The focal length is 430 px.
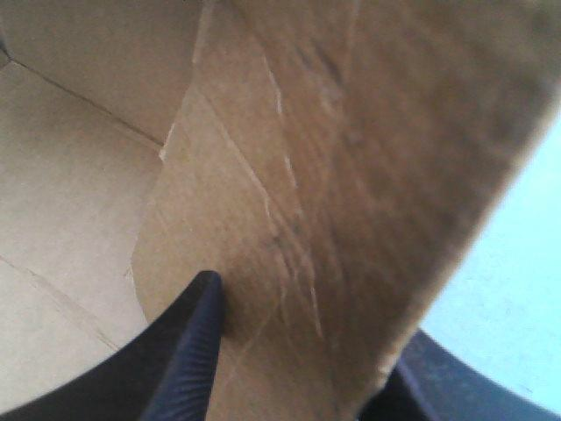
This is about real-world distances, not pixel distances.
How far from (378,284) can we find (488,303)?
0.160 meters

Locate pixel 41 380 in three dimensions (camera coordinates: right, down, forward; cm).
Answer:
(-10.4, 8.3, 19.1)

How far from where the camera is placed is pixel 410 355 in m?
0.079

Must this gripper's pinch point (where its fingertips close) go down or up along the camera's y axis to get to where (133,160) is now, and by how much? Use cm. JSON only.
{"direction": "up", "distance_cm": 4.8}

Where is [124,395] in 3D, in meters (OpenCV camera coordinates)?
(-0.023, 0.030, 0.064)

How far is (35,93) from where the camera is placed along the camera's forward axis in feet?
0.812

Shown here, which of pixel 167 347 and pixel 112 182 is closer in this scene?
pixel 167 347

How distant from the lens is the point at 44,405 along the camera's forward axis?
0.199 feet

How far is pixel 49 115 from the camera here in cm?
24.4

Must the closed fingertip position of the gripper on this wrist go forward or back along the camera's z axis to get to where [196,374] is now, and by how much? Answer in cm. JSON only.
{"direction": "back", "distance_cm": 3.3}

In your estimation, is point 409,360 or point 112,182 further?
point 112,182

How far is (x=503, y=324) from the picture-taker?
0.201 m

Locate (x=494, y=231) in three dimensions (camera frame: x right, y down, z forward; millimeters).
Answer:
(109, 21, 222)

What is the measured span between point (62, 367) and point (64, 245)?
5.8cm

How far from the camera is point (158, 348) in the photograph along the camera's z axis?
0.080 m

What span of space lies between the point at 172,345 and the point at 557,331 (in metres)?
0.192

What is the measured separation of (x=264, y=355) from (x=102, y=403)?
4.7cm

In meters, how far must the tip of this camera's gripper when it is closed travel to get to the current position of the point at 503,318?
0.133

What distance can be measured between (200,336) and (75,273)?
0.146 m

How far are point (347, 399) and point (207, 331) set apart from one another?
3.4 cm

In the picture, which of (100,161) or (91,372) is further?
(100,161)

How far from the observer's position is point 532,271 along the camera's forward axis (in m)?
0.212

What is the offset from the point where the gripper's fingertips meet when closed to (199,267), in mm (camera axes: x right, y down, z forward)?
(-26, -8, 12)

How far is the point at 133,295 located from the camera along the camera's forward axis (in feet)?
0.674

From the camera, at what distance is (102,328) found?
20.0cm
